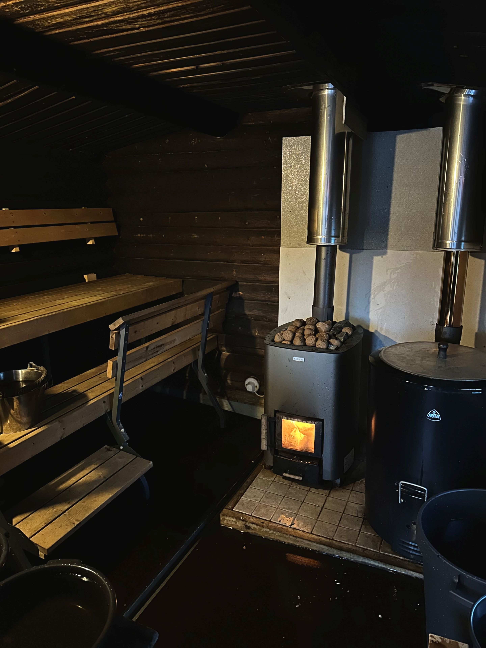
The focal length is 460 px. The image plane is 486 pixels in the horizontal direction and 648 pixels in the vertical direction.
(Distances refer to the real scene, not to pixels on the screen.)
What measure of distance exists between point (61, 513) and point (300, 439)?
1.34 m

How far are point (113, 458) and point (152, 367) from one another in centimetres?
67

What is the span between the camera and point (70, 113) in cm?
304

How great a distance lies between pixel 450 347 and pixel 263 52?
1.76m

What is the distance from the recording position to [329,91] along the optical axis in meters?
2.55

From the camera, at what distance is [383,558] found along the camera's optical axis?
2.26 meters

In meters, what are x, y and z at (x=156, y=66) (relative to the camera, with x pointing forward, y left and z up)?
(2.50, 0.46, 1.38)

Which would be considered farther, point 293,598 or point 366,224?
point 366,224

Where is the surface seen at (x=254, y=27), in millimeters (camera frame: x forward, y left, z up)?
(2055, -52, 1313)

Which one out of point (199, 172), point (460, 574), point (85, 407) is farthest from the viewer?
point (199, 172)

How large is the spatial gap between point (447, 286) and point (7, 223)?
2948 mm

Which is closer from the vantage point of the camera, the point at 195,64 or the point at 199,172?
the point at 195,64

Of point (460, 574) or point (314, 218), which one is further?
point (314, 218)

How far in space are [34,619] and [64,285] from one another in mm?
3304

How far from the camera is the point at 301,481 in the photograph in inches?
109

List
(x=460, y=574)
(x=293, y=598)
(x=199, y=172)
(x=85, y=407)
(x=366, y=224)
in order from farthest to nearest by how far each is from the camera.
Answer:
(x=199, y=172), (x=366, y=224), (x=85, y=407), (x=293, y=598), (x=460, y=574)

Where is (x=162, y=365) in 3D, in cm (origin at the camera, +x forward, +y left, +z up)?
(316, 55, -28)

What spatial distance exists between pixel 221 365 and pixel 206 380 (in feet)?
1.17

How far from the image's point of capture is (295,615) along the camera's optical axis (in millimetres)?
2004

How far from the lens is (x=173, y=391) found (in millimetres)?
4301

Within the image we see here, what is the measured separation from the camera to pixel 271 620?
78.2 inches

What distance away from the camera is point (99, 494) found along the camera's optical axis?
2.32m

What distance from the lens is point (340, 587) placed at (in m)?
2.15
